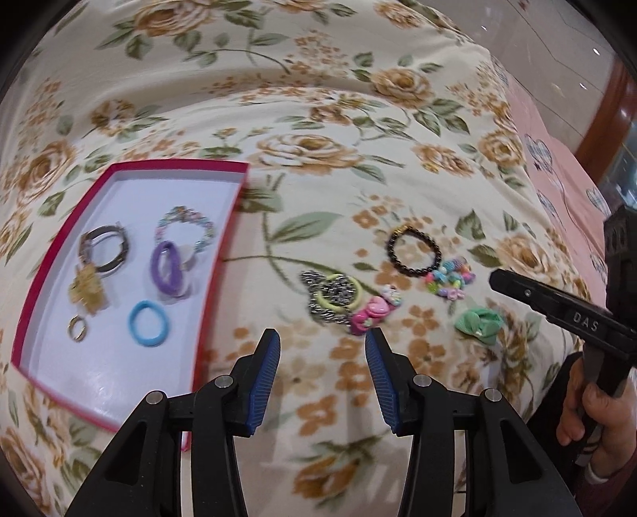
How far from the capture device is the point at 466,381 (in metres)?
0.161

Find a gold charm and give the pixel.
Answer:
(89, 289)

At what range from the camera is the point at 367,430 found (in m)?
0.137

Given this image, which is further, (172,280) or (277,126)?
(277,126)

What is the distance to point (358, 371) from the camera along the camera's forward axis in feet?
0.541

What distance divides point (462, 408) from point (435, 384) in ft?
0.046

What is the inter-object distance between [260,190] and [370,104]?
39.2 cm

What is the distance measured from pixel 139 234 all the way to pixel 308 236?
0.181 m

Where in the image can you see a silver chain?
(333, 296)

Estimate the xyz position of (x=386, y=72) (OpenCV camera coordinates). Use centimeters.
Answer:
(15.9, -50.2, 44.8)

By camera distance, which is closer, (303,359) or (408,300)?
(303,359)

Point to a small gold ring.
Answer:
(78, 328)

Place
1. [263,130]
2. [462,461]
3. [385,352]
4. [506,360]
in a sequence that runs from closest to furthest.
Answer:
[385,352]
[462,461]
[506,360]
[263,130]

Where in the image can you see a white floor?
(223, 255)

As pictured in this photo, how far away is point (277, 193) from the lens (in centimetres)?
26.7

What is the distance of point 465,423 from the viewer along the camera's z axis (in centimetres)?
6.2

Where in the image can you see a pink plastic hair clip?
[370,314]

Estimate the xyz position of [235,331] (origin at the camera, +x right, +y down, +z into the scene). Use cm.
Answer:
(-6.5, 4.4, 17.2)

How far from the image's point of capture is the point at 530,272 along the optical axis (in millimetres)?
263

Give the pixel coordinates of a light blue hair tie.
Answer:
(148, 323)

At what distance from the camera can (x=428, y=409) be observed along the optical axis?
0.204 ft

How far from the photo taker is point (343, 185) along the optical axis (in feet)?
0.946

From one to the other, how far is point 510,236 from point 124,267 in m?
0.515
